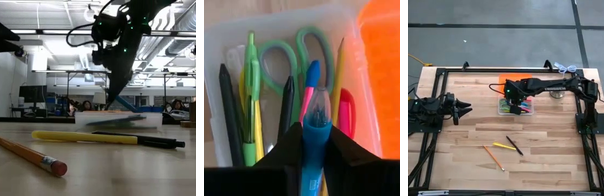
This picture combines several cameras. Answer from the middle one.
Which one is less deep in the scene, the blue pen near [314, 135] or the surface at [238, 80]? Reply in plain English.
Between the blue pen near [314, 135] and the surface at [238, 80], the one that comes first in depth is the blue pen near [314, 135].
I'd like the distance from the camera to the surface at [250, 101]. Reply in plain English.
The z-distance from the camera to the surface at [250, 101] is 155 mm.
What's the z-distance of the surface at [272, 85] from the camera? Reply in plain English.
Looking through the camera, the surface at [272, 85] is about 164 mm away.
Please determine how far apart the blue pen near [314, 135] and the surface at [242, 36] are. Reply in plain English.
Taking depth into account, the blue pen near [314, 135] and the surface at [242, 36] are 120 mm apart.
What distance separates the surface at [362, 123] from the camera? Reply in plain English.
Seen from the camera, the surface at [362, 123] lies at a depth of 171 mm.
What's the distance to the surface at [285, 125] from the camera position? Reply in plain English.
From the viewpoint of this photo, the surface at [285, 125] is 163 mm away.
